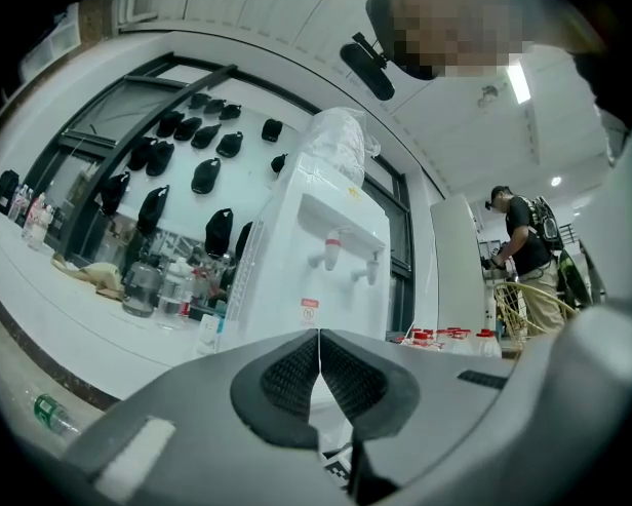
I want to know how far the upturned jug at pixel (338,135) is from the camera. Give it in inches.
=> It's 16.3 inches away.
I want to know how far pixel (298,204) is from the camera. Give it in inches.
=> It's 9.0 inches away.
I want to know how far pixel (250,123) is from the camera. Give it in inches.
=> It's 38.3 inches away.
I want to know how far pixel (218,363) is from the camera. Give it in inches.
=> It's 2.4 inches away.
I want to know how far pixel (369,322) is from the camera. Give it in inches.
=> It's 12.3 inches away.
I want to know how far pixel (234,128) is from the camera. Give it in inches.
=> It's 35.2 inches away.
